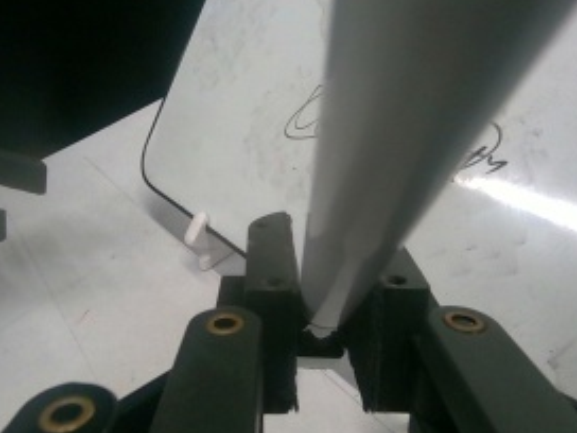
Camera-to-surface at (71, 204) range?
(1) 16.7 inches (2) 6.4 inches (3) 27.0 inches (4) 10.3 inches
1
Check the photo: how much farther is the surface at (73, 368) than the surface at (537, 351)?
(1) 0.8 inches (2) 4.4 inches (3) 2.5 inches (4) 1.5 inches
2
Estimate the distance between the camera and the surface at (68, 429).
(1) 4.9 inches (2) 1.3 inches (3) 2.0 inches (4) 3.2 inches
3
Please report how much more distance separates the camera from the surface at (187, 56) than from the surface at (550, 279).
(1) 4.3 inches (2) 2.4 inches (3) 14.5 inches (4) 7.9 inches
4
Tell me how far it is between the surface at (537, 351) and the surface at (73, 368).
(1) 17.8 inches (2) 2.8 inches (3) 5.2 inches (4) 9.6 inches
4
